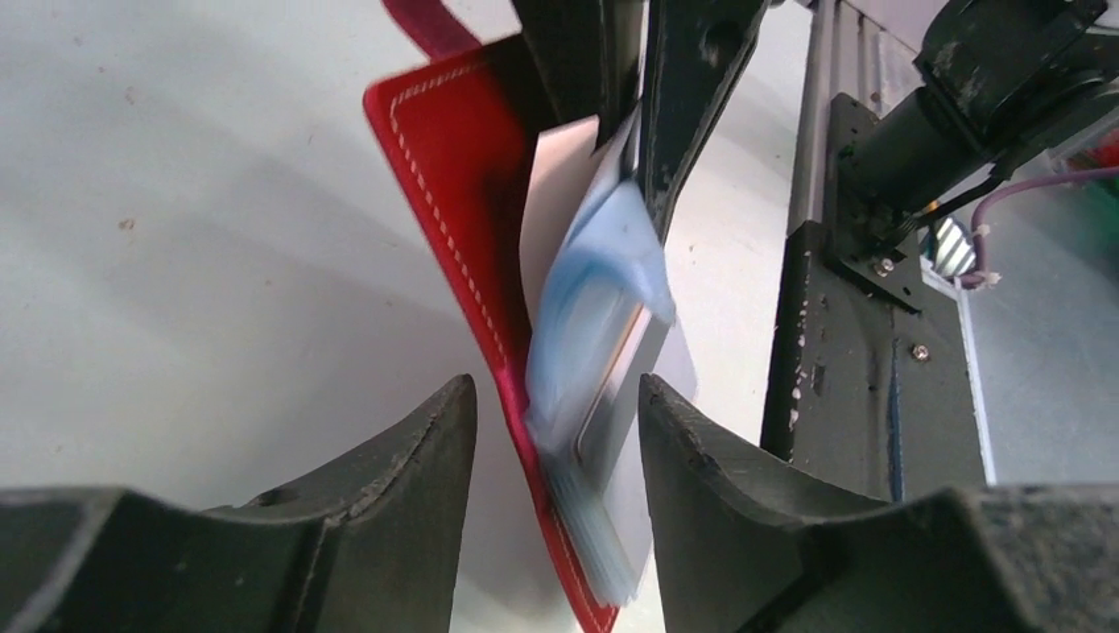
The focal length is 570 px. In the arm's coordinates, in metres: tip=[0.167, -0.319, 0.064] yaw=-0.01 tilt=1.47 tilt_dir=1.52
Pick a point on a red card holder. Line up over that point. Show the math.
Red card holder: at (459, 115)
Going straight down, the gripper lands at: (556, 386)
Offset right in the image ≈ -0.041 m
Offset up in the image ≈ 0.029 m
Image right, in the arm's axes = (cos(yaw), sin(yaw)) = (cos(-0.01), sin(-0.01)) = (1.000, -0.010)
Image up, in the arm's axes = (-sin(yaw), cos(yaw)) = (0.010, 1.000)
Move = offset right · image right + offset up · image up = -0.041 · (1.000, -0.010) + 0.029 · (0.010, 1.000) = (-0.041, 0.029) m
New position = tip + move = (0.167, -0.319) + (-0.041, 0.029) = (0.126, -0.290) m
Distance to move = √((-0.041)² + 0.029²) = 0.050 m
Lined up before moving (within 0.02 m)? 0.050 ≥ 0.02, so no
